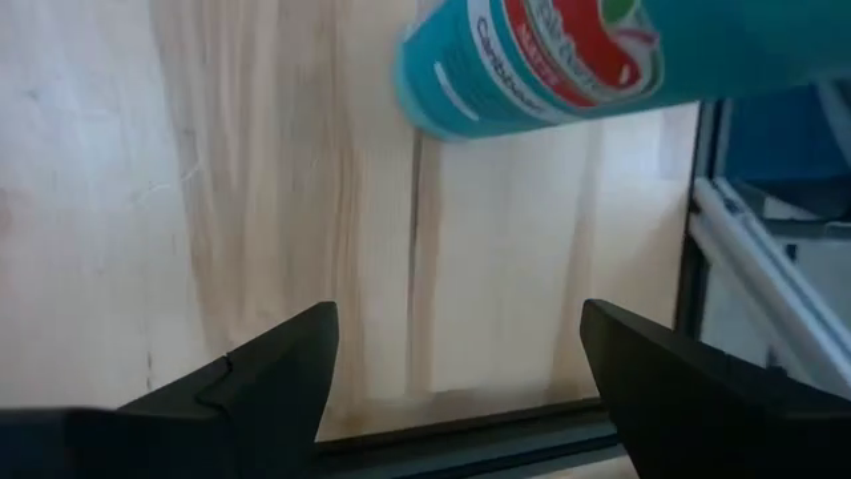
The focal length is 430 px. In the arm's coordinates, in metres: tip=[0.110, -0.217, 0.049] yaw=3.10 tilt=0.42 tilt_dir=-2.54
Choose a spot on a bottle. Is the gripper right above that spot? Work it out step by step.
Bottle: pixel (689, 47)
Going straight down, the gripper lands at: (397, 276)
Offset right in the picture: about 0.016 m
Offset up in the picture: about 0.054 m
Picture right, in the arm's axes = (cos(yaw), sin(yaw)) = (cos(3.10), sin(3.10)) = (-0.999, 0.042)
Picture up, in the arm's axes = (-sin(yaw), cos(yaw)) = (-0.042, -0.999)
Move = offset right * picture right + offset up * picture up = 0.016 * (-0.999, 0.042) + 0.054 * (-0.042, -0.999) = (-0.018, -0.053) m
New position = tip + move = (0.110, -0.217) + (-0.018, -0.053) = (0.092, -0.270) m
Length of the move = sqrt((-0.018)^2 + (-0.053)^2) = 0.056 m
Lined up (within 0.02 m)? 0.056 >= 0.02, so no
